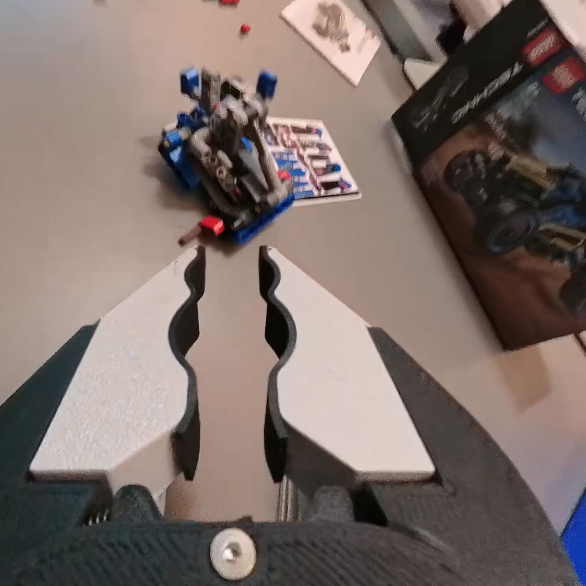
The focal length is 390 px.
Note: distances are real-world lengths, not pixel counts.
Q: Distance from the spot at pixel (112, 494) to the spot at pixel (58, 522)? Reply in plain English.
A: Estimated: 0.4in.
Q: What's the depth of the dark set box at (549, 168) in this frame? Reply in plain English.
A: That's 13.0in.
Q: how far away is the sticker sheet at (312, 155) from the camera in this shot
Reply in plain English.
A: Depth: 12.6in.
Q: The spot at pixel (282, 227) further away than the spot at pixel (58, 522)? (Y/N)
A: Y
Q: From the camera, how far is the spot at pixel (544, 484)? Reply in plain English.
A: I'd say 12.8in.
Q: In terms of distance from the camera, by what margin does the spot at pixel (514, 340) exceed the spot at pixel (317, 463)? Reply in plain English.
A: 11.5in farther.
